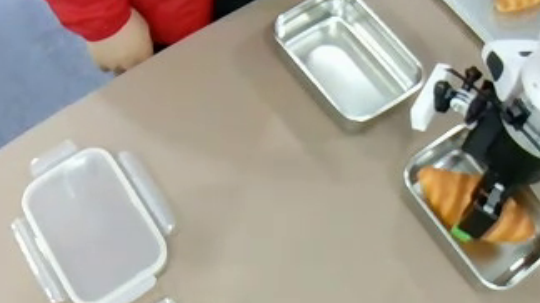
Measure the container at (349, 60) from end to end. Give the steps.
Actual size ≈ 18.1 cm
Opposite edges: (300, 4), (392, 108)
Size in pixels = √((392 − 300)² + (108 − 4)²) = 139 px
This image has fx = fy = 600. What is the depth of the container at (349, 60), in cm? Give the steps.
Distance = focal length × actual size / size in pixels = 600 × 18.1 / 139 = 78.1 cm
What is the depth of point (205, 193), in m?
0.72
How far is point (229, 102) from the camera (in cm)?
76.1
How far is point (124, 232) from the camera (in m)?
0.70
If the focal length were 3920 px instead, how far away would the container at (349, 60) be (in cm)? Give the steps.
Distance = focal length × actual size / size in pixels = 3920 × 18.1 / 139 = 510.4 cm
